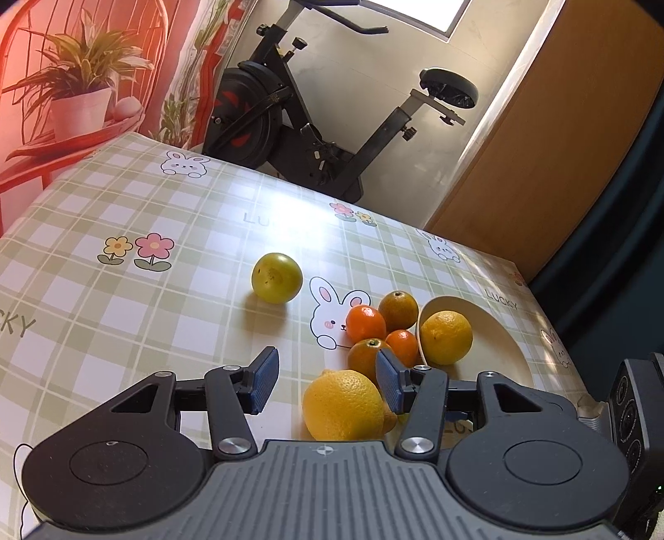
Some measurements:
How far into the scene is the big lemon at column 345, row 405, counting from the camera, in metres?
around 0.184 metres
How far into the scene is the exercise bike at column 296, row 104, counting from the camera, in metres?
around 0.980 metres
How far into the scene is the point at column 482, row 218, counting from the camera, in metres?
around 0.664 metres
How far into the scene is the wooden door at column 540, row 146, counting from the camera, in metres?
around 0.519 metres
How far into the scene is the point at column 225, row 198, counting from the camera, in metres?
around 0.378 metres
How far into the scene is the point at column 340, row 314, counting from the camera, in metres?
around 0.314 metres
